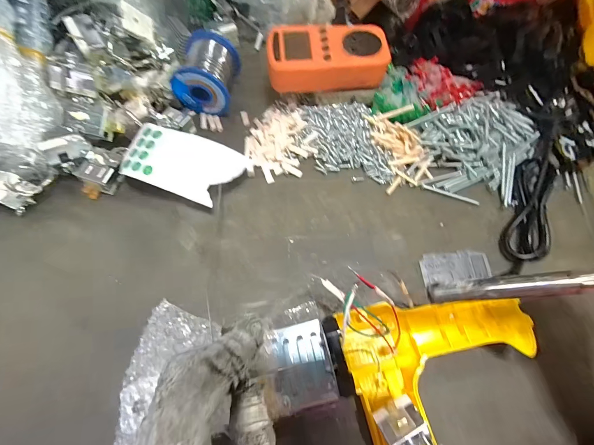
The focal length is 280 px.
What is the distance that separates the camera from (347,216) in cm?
30.2

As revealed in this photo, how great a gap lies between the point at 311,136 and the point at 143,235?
21.0 cm

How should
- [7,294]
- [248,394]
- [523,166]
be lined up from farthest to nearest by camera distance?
[523,166] > [7,294] > [248,394]

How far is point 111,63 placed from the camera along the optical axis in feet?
1.072

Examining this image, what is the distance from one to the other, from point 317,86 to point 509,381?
0.338m

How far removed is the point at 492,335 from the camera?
0.231 metres

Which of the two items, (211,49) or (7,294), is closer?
(7,294)

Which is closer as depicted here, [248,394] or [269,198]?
[248,394]

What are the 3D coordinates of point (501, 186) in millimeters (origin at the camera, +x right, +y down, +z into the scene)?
(225, -40, 313)

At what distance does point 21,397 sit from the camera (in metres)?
0.232

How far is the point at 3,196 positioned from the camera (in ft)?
0.858

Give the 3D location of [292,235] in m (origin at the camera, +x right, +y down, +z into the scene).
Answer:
(-0.005, 0.013, 0.292)

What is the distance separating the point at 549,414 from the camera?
0.772ft

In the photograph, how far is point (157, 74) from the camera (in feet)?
1.095

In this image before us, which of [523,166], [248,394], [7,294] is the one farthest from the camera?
[523,166]

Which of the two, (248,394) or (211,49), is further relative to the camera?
(211,49)

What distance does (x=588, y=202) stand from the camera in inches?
12.29

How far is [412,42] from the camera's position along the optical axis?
1.185ft

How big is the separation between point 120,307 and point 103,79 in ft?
0.824

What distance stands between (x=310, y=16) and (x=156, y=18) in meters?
0.198

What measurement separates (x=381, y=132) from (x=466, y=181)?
109 millimetres

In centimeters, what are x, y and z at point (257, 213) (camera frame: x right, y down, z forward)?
(-4.1, -1.0, 29.8)

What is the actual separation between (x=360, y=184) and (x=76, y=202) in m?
0.300
